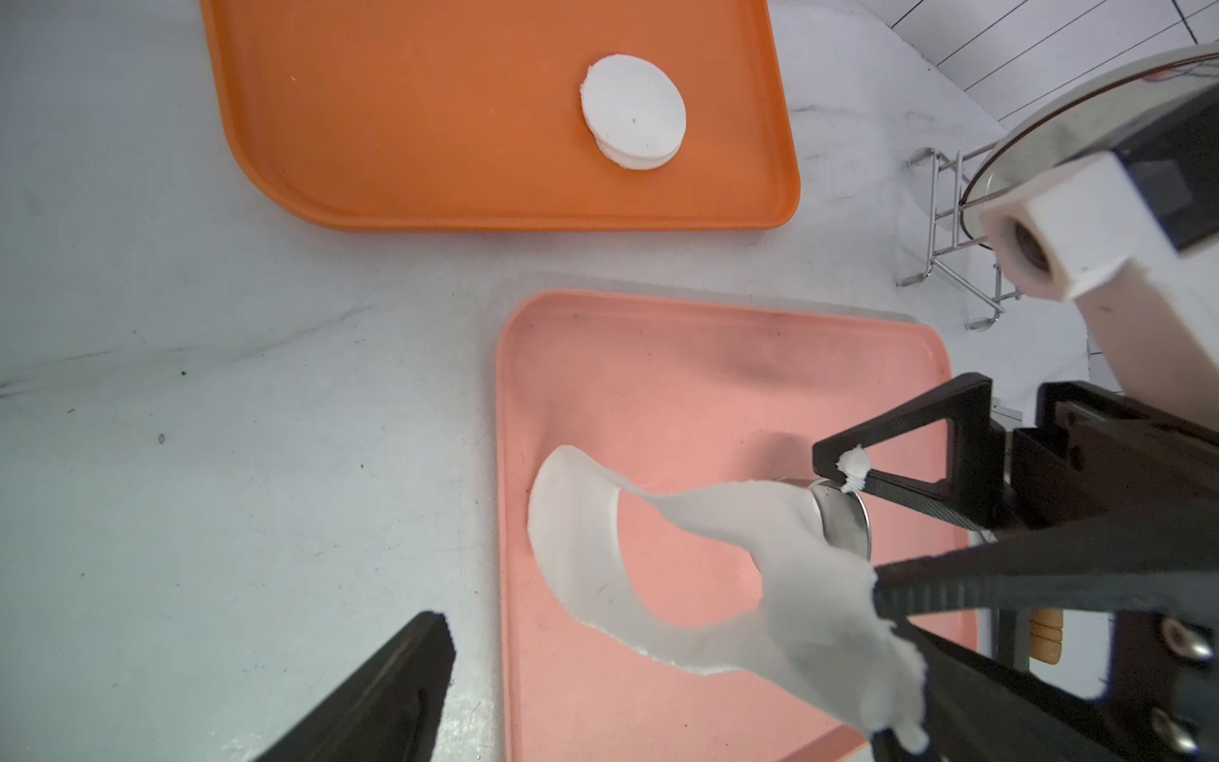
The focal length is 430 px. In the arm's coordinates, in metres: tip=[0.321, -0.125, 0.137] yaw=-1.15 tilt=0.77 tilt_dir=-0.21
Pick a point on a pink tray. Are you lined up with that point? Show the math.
Pink tray: at (700, 395)
Going straight down, the gripper lands at: (497, 528)
Gap right in the image ≈ 0.120 m
Gap up in the image ≈ 0.062 m
Image right, in the arm's axes = (cos(yaw), sin(yaw)) = (cos(-1.15), sin(-1.15)) = (0.408, -0.913)
Image up, in the arm's axes = (-sin(yaw), cos(yaw)) = (0.913, 0.408)
Move = gap right × image right + gap up × image up = 0.120 × (0.408, -0.913) + 0.062 × (0.913, 0.408) = (0.106, -0.084) m
New position = tip + move = (0.321, -0.125) + (0.106, -0.084) = (0.427, -0.209) m
Length of the move = √(0.106² + (-0.084)²) = 0.135 m
Lined up (within 0.02 m)? 0.135 ≥ 0.02, so no
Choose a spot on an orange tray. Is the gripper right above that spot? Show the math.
Orange tray: at (400, 112)
Going straight down, the gripper lands at: (497, 528)
Gap right in the image ≈ -0.049 m
Gap up in the image ≈ 0.177 m
Image right, in the arm's axes = (cos(yaw), sin(yaw)) = (cos(-1.15), sin(-1.15)) = (0.408, -0.913)
Image up, in the arm's axes = (-sin(yaw), cos(yaw)) = (0.913, 0.408)
Move = gap right × image right + gap up × image up = -0.049 × (0.408, -0.913) + 0.177 × (0.913, 0.408) = (0.142, 0.117) m
New position = tip + move = (0.321, -0.125) + (0.142, 0.117) = (0.463, -0.008) m
Length of the move = √(0.142² + 0.117²) = 0.184 m
Lined up (within 0.02 m)? 0.184 ≥ 0.02, so no
